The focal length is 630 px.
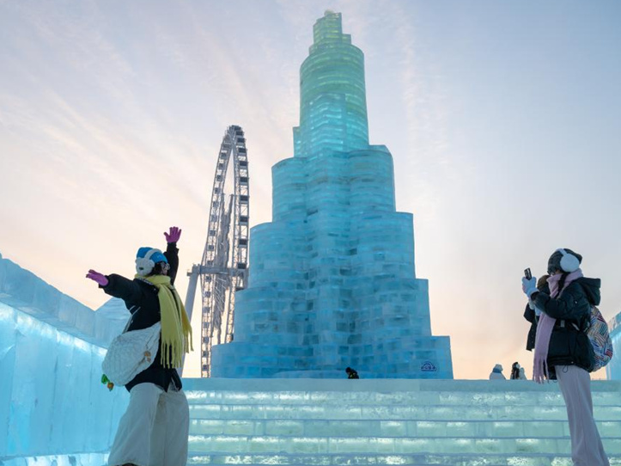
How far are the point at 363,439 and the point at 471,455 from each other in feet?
4.10

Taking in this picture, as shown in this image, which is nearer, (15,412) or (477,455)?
(15,412)

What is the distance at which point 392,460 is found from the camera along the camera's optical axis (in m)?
6.72

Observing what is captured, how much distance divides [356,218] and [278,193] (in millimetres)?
2513

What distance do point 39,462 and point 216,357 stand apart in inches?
435

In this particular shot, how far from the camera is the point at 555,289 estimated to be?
15.0ft

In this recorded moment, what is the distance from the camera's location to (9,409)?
4.40 m

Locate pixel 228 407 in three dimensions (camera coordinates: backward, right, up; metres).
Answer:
(-8.06, -1.05, -2.24)

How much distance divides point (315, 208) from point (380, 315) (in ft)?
11.7

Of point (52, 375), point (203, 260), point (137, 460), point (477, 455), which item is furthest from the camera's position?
point (203, 260)

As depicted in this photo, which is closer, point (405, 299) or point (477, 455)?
point (477, 455)

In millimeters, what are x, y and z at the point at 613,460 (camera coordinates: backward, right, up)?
(-6691, 3260, -2442)

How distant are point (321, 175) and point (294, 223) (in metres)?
1.52

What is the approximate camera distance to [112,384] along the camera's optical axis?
14.8ft

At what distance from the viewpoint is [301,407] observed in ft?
26.5

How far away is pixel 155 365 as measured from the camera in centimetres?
452

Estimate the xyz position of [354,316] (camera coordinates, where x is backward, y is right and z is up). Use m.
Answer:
(-16.09, 1.13, -2.16)

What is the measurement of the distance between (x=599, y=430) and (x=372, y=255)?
911 centimetres

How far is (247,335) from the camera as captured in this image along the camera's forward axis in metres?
15.9

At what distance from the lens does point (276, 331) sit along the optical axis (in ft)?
52.2

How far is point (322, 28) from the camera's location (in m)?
18.7

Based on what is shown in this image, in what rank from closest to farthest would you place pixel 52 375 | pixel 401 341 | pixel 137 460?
pixel 137 460, pixel 52 375, pixel 401 341

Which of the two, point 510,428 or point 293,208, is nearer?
point 510,428
